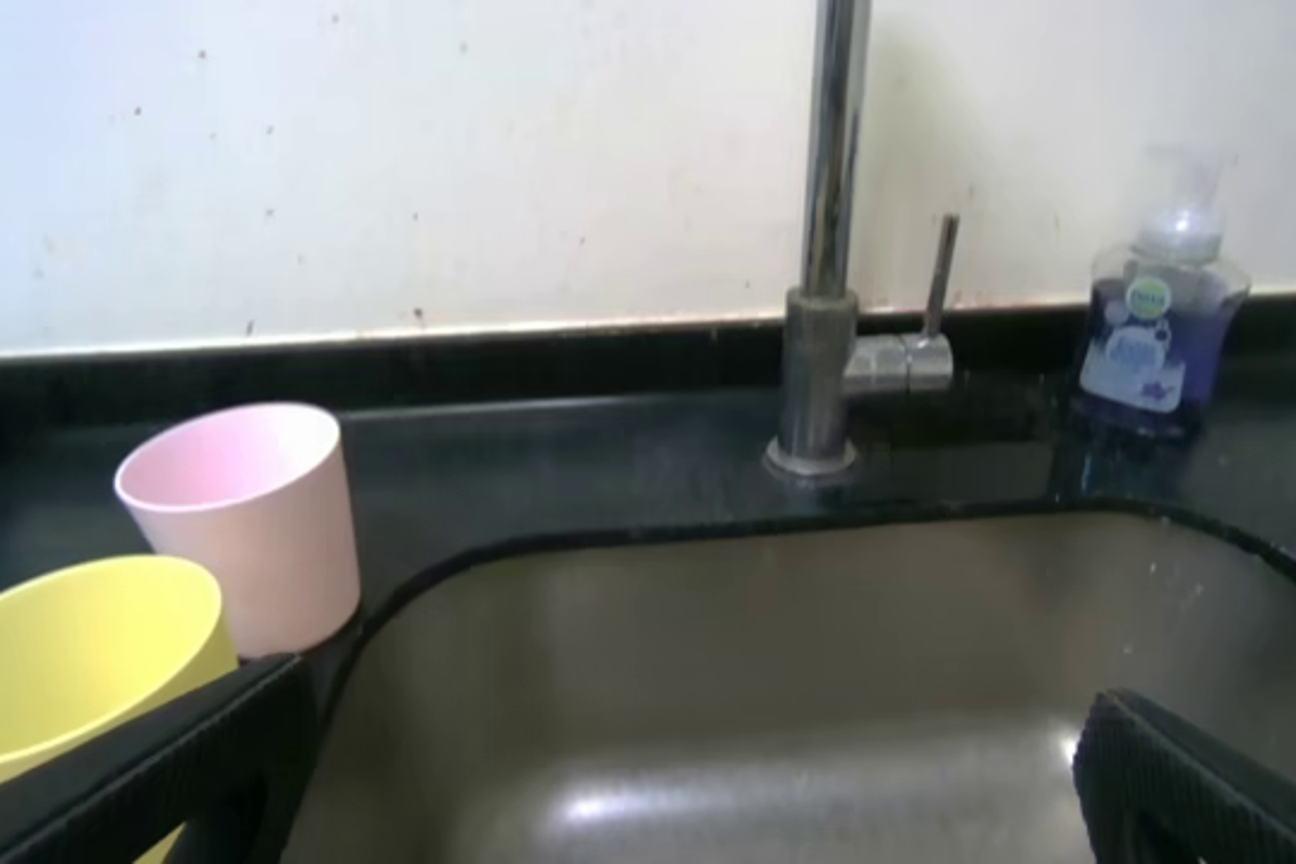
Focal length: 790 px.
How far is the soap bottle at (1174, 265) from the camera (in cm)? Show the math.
Physical size ≈ 16.5 cm
Edges: (1117, 428), (1214, 154)
Size in the image = √((1214 - 1117)² + (428 - 154)²) = 291 px
Depth = focal length · physical size / size in the image = 790 · 16.5 / 291 = 44.8 cm
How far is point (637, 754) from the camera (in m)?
0.443
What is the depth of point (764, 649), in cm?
43.4
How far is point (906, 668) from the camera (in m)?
0.451
